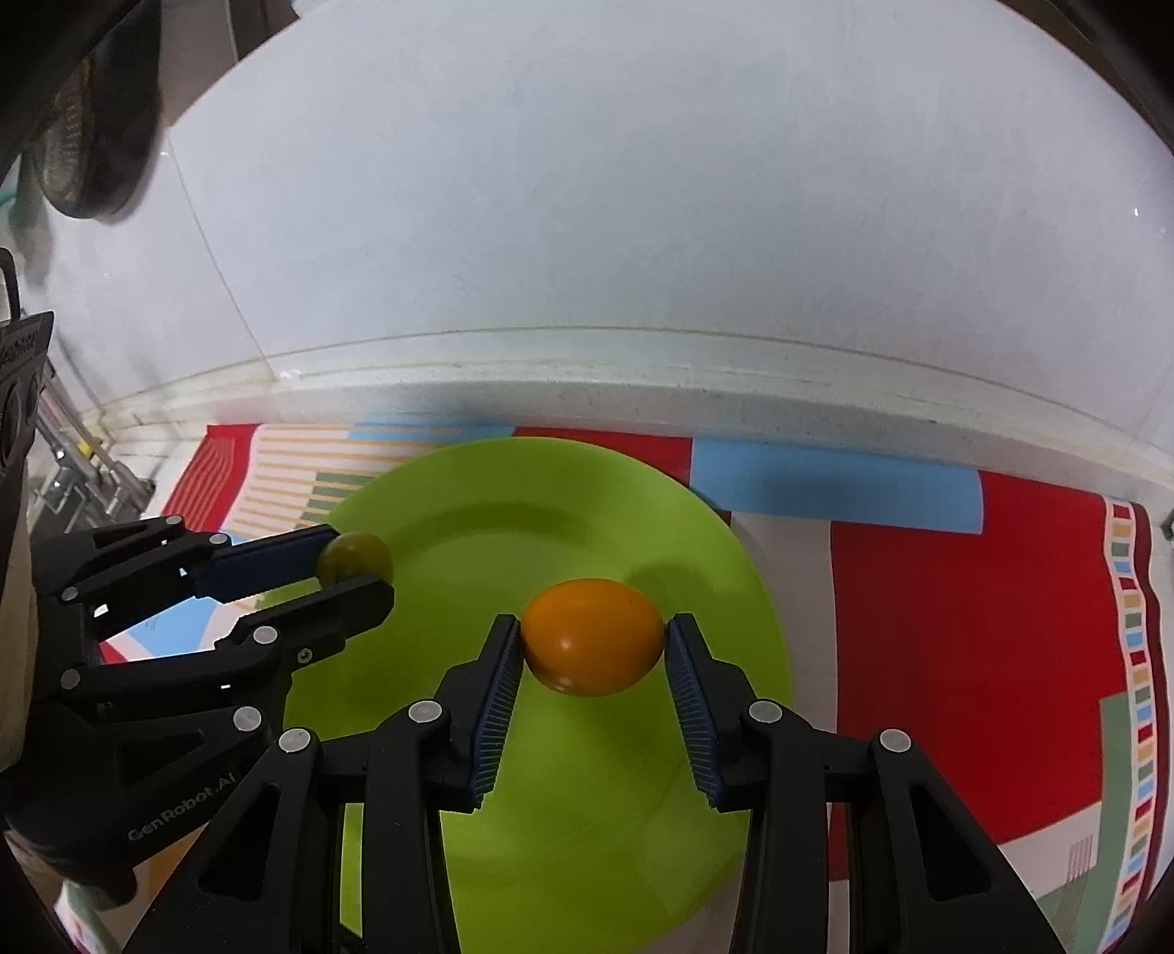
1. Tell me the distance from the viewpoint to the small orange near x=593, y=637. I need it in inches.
The small orange near x=593, y=637 sits about 4.2 in away.
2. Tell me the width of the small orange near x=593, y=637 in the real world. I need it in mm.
Roughly 36 mm.
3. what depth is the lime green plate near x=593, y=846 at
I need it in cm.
Estimated at 11.4 cm.
